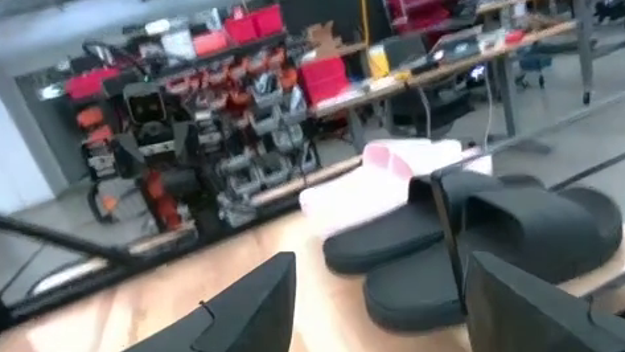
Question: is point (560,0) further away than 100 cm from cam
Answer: Yes

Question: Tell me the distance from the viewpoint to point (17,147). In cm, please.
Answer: It's 486.4 cm away.

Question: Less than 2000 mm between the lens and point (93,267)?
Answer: Yes

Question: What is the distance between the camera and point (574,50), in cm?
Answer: 358.1 cm, roughly.

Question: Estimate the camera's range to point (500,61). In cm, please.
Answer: About 310.6 cm from the camera.

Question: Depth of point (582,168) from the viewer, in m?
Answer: I'd estimate 2.446 m.

